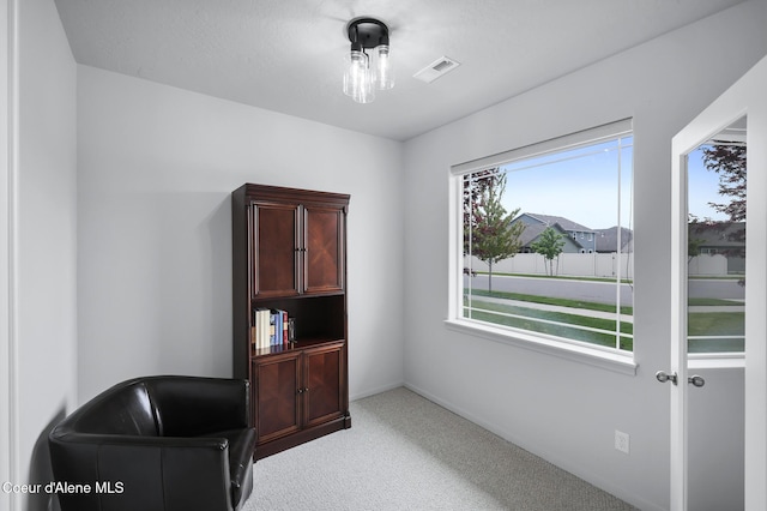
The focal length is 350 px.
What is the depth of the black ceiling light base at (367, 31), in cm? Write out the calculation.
Edges: (346, 33), (389, 33)
Actual size ≈ 22.9 cm
Size in pixels = 389 - 346 = 43 px
Distance = focal length × actual size / size in pixels = 350 × 22.9 / 43 = 186.4 cm
